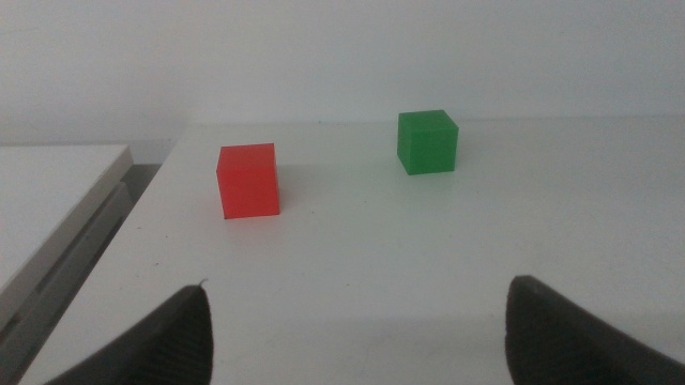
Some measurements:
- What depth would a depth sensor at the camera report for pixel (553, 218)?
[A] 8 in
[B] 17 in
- B
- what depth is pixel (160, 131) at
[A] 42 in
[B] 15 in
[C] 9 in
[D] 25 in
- D
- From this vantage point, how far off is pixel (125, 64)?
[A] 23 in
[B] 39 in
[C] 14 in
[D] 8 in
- A
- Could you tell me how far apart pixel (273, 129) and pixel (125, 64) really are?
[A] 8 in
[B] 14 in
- A
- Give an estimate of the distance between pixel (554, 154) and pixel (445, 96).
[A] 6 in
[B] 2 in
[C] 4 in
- A
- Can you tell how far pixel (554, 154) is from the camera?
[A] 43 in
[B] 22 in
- B
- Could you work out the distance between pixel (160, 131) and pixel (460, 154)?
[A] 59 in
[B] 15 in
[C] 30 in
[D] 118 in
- B
